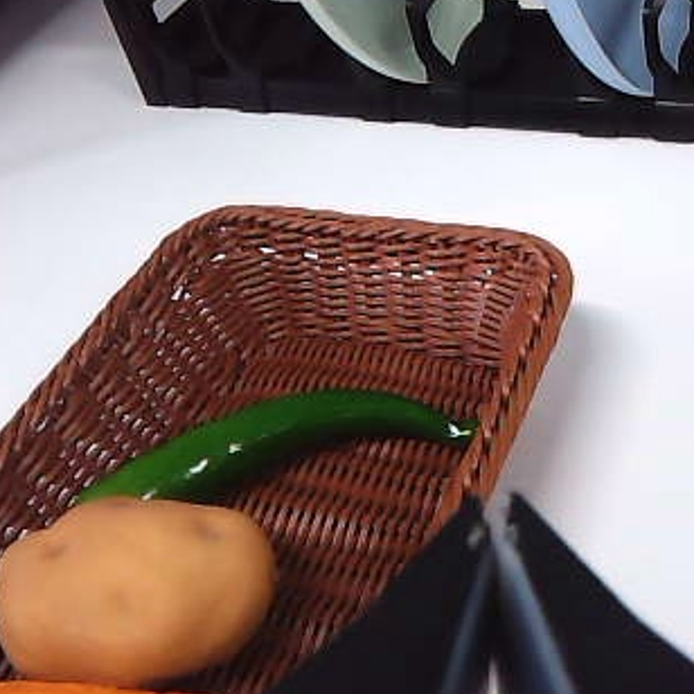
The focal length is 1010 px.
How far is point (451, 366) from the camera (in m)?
0.460
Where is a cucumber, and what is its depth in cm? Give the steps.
Location: (273, 436)
Opposite edges: (102, 477), (435, 408)
Apparent size = √((435 - 102)² + (477 - 408)²) = 340 px
Real size ≈ 13.0 cm
Depth = focal length · real size / apparent size = 1010 · 13.0 / 340 = 38.6 cm
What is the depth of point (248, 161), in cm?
63.1
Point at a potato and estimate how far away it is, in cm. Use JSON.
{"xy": [131, 591], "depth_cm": 32.2}
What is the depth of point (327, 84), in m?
0.643
